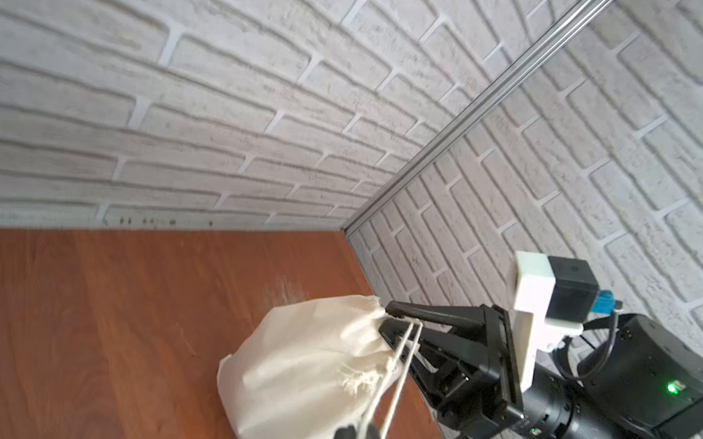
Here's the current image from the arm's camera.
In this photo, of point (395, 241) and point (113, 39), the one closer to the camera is point (113, 39).
